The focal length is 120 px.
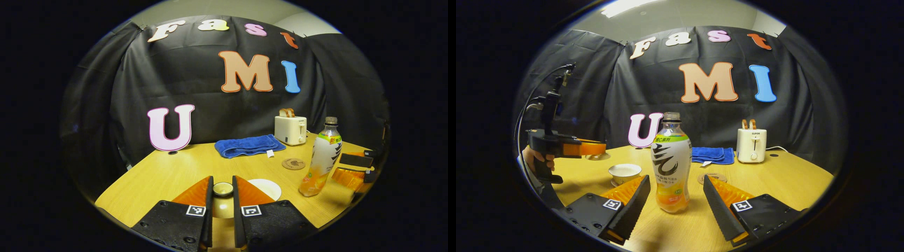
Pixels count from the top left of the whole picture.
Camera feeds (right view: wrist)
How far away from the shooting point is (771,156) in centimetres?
43.4

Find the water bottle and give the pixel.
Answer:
[670,164]

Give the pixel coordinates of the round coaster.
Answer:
[721, 178]

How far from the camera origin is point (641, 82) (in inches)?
32.30

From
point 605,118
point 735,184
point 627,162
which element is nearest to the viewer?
point 735,184

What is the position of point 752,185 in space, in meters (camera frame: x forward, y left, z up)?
(0.239, -0.209, -0.187)

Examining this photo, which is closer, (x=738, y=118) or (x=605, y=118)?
(x=738, y=118)

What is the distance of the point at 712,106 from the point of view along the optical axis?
0.687 m

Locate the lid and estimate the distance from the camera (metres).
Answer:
[597,156], 0.202 metres

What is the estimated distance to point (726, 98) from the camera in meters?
0.640

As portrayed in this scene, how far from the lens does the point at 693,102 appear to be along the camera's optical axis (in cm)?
72.3

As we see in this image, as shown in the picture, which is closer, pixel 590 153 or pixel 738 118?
pixel 590 153

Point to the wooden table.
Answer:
[788,182]

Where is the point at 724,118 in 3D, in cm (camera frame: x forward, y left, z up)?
(66.2, -27.8, 7.8)

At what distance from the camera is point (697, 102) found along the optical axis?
0.719 m

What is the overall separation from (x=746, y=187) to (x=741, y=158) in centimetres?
22.1

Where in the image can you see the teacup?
[625, 172]

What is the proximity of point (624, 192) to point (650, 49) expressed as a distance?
3.925 ft

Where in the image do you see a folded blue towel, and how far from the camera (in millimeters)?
(712, 154), 538 millimeters

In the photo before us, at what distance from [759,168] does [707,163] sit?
0.737 ft

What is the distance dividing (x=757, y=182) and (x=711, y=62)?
83.7 cm

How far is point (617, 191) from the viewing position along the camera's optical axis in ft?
0.282

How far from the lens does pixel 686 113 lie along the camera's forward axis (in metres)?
0.748
